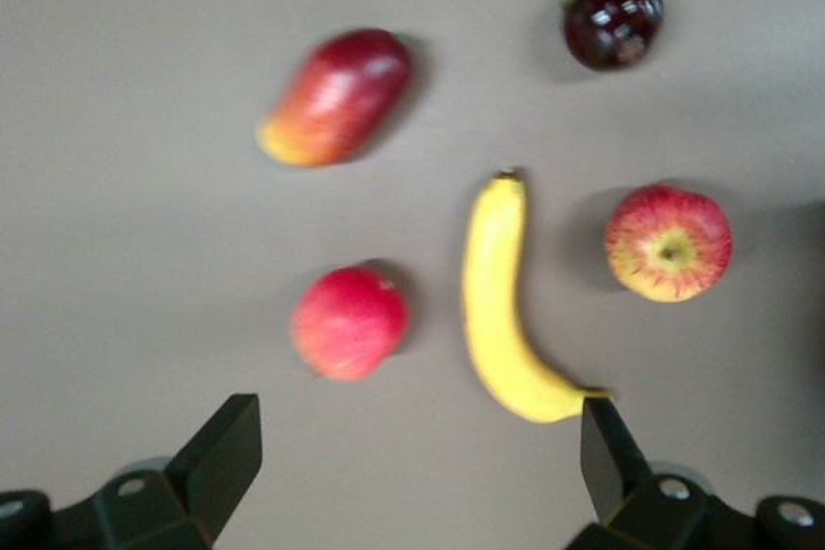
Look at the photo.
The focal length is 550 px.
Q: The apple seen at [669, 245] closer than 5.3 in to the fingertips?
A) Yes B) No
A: B
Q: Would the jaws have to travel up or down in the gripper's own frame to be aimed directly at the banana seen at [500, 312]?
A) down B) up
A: A
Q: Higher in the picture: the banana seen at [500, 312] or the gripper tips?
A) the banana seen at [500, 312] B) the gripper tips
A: A
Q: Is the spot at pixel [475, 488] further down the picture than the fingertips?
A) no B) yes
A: B
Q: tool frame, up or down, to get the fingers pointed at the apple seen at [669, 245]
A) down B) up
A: B
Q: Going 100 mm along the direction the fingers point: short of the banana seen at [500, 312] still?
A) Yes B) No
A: A
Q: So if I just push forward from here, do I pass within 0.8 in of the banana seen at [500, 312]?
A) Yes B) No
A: B
